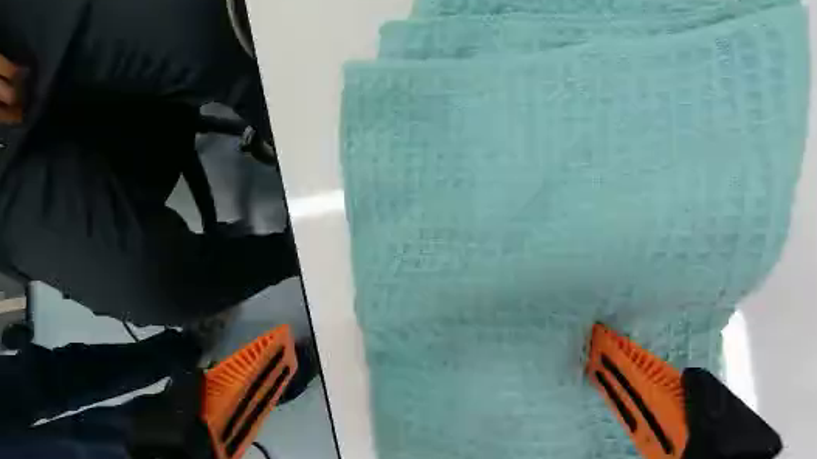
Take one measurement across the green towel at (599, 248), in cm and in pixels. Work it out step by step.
Real span: about 17.5 cm
Edges: (348, 214), (767, 271)
Apparent span = sqrt((767 - 348)^2 + (271 - 214)^2) = 423 px
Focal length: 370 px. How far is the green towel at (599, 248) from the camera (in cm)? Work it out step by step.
Depth = focal length * real span / apparent span = 370 * 17.5 / 423 = 15.3 cm
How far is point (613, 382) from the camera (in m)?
0.152
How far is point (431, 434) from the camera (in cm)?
17.6
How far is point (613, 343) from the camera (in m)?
0.153
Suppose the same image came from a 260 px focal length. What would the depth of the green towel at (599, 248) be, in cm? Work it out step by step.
Depth = focal length * real span / apparent span = 260 * 17.5 / 423 = 10.8 cm
